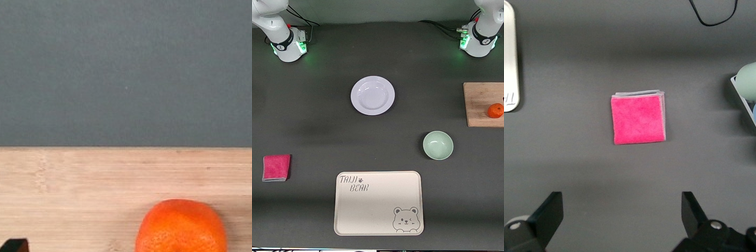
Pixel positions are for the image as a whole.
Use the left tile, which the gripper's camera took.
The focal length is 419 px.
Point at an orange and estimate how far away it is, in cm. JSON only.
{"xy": [179, 249], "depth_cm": 28.1}
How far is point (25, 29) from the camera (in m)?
0.347
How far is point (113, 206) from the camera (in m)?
0.337
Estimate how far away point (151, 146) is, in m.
0.348
